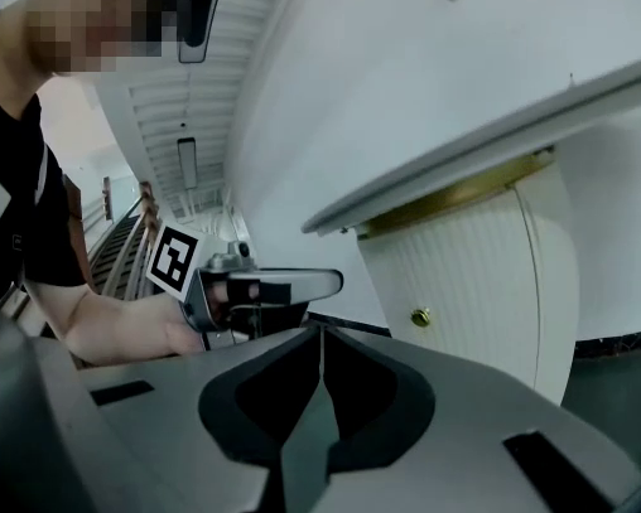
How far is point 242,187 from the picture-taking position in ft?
7.54

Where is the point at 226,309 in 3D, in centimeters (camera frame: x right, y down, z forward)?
(-9.5, 5.5, 18.3)

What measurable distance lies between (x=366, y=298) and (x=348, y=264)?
23.4cm

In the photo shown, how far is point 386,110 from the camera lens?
0.59 m

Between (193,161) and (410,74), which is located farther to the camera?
(193,161)

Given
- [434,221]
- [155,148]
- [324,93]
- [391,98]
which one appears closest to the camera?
[434,221]

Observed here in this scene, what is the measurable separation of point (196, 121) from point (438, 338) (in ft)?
9.09

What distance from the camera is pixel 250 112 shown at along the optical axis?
1.48 metres

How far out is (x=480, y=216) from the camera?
0.506 ft

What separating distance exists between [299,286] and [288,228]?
4.955 ft

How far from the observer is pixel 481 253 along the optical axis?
0.16 meters

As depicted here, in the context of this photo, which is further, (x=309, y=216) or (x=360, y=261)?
(x=309, y=216)

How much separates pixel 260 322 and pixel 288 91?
4.539ft

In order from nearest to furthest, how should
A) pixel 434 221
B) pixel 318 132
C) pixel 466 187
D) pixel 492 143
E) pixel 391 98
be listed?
pixel 492 143, pixel 466 187, pixel 434 221, pixel 391 98, pixel 318 132

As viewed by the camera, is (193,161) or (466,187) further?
(193,161)

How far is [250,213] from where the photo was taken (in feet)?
7.84

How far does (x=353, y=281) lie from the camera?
1171 mm

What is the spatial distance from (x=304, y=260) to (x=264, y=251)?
1.05 m

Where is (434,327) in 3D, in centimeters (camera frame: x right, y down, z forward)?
(14.8, 9.5, 22.4)

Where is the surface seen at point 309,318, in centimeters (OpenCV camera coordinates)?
(-11.1, 64.0, 194.7)

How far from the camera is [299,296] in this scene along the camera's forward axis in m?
0.17

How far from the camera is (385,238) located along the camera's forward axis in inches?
9.45

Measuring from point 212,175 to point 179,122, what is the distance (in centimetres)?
136.7
